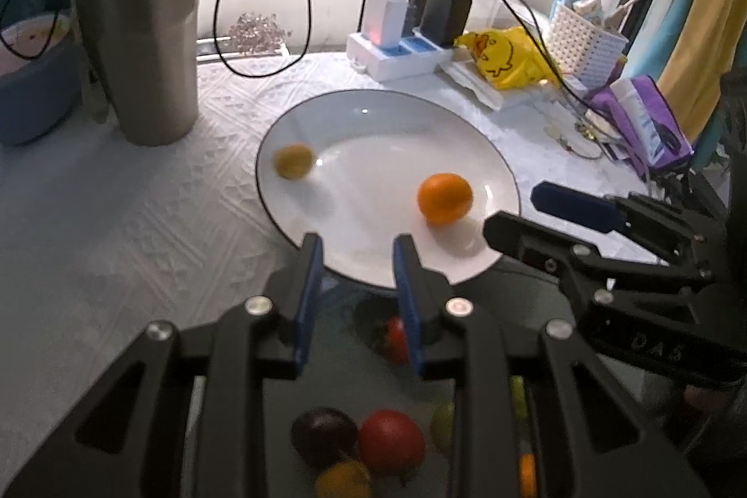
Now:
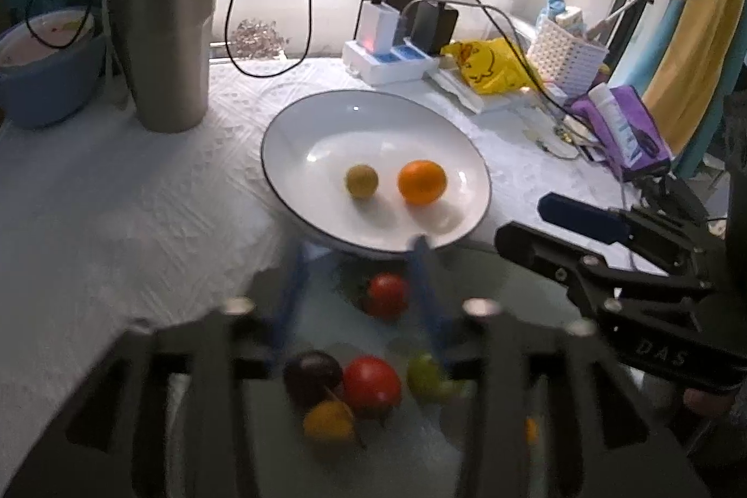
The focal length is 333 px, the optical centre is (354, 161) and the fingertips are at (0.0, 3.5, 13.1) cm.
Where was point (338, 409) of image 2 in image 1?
[354, 472]
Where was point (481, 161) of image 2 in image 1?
[506, 167]
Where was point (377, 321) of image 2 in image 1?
[396, 364]
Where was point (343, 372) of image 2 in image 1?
[358, 429]
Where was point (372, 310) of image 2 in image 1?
[390, 355]
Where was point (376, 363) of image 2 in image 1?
[396, 417]
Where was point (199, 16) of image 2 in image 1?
[180, 12]
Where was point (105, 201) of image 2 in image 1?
[87, 229]
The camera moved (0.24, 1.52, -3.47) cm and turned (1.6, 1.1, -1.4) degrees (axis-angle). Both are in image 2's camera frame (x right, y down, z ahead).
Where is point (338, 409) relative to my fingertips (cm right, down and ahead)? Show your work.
Match in image 1: (354, 472)
Lens distortion: too large to triangulate
Estimated depth ≈ 12.2 cm
Right of the camera ≈ -0.7 cm
Down from the camera ≈ 11.4 cm
Offset = (right, down, depth) − fingertips = (-0.7, 11.4, 12.2) − (0.0, 3.5, 13.1) = (-0.7, 7.9, -0.9) cm
Would closing now pinch that exact spot? no
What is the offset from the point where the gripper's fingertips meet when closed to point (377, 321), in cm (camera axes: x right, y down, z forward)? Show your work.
Match in image 1: (396, 364)
Lens distortion: too large to triangulate
Estimated depth ≈ 18.2 cm
Right of the camera ≈ 1.4 cm
Down from the camera ≈ 9.5 cm
Offset = (right, down, depth) − fingertips = (1.4, 9.5, 18.2) − (0.0, 3.5, 13.1) = (1.4, 6.0, 5.1) cm
Would closing now pinch that exact spot? no
